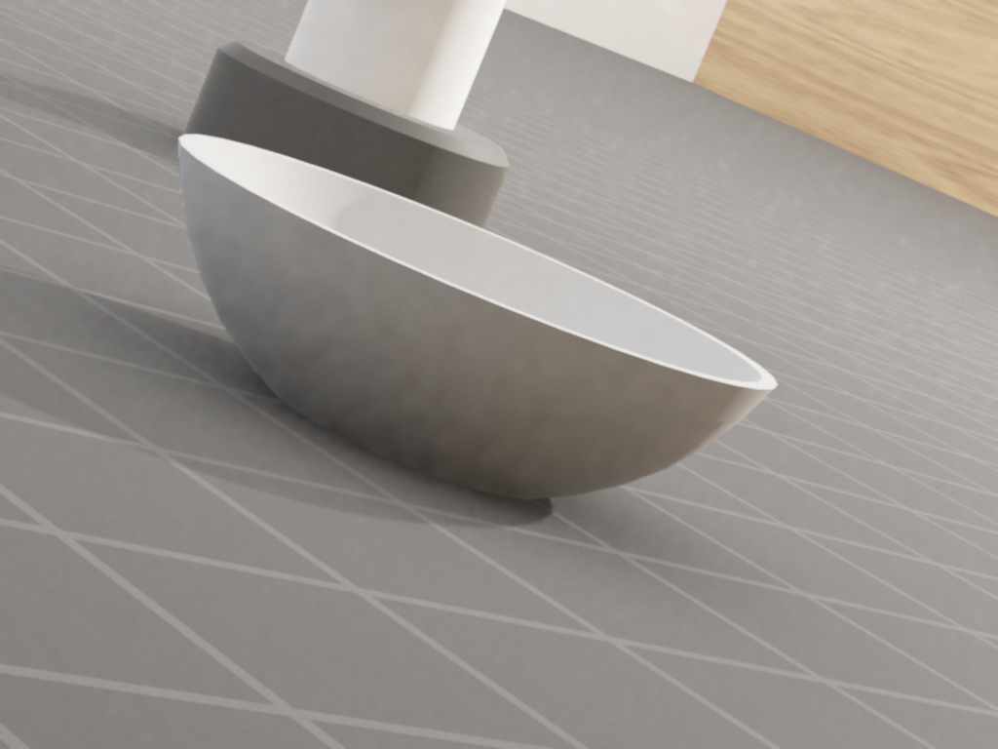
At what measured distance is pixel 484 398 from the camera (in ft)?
1.724

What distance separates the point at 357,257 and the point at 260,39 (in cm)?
105.6

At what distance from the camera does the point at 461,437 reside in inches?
21.05

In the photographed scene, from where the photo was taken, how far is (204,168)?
542 mm

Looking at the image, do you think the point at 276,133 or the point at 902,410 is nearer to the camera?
the point at 276,133

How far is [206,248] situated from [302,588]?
0.444ft

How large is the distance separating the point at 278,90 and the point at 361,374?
0.371 meters

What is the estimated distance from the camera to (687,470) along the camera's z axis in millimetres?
688

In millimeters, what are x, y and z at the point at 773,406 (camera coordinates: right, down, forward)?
(79, 9, 883)

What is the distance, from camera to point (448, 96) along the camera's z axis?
91.4 cm

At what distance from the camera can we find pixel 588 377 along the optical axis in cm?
52.3

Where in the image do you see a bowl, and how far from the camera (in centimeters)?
(444, 341), 51.9 centimeters

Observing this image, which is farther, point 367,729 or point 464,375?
point 464,375

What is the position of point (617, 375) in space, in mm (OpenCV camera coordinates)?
(20, 0, 524)

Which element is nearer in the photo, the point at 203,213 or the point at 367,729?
the point at 367,729

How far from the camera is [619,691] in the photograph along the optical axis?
44.3 cm

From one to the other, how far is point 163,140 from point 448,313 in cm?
40.9

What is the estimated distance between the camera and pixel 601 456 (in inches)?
21.32
